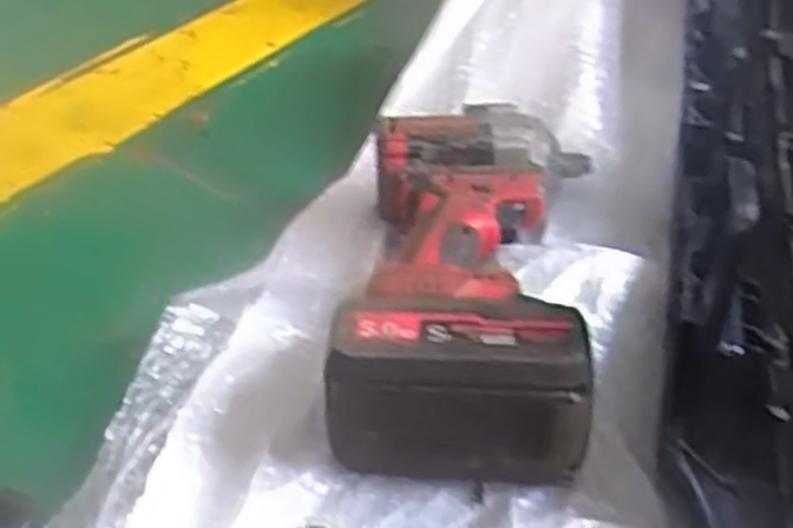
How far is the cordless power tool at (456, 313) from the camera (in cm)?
51.3
